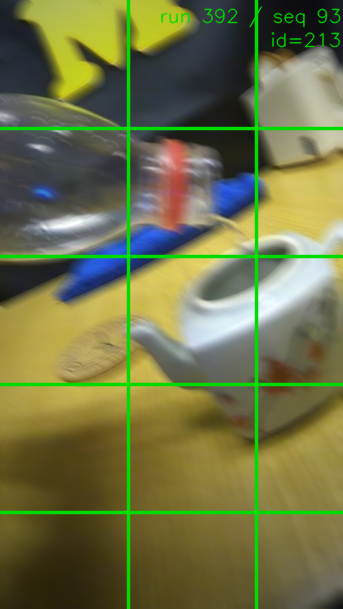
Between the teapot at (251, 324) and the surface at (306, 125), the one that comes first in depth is the teapot at (251, 324).
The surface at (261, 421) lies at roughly 12.5 cm from the camera.
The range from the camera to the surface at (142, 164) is 9.3 cm.
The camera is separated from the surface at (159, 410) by 20.4 cm.
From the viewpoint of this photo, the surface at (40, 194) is 8.2 cm away.
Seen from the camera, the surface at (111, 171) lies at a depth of 8.8 cm.
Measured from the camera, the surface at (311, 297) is 9.9 cm away.
